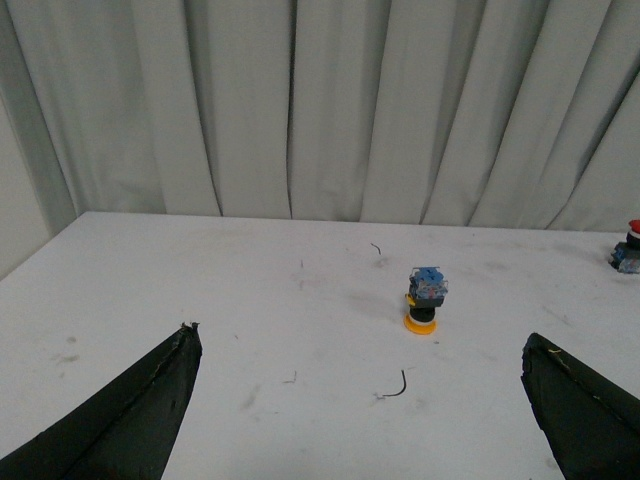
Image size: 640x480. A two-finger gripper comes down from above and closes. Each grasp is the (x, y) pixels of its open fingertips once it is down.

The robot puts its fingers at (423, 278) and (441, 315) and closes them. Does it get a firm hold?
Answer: Yes

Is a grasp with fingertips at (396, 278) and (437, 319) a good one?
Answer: Yes

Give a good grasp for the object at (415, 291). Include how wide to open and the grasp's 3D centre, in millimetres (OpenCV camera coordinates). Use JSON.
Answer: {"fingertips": [[395, 283], [458, 311]], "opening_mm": 79, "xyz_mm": [121, 59, 459]}

